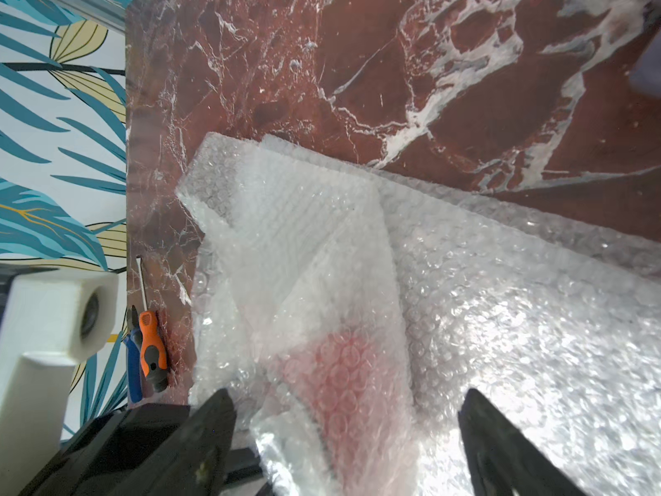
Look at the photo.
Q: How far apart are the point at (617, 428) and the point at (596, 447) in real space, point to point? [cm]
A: 1.3
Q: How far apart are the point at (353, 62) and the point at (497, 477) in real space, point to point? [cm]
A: 24.1
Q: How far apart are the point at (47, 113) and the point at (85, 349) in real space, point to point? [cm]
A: 60.5
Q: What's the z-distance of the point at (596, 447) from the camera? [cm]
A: 12.9
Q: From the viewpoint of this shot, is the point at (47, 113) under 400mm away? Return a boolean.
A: False
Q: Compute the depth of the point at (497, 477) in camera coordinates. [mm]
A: 76
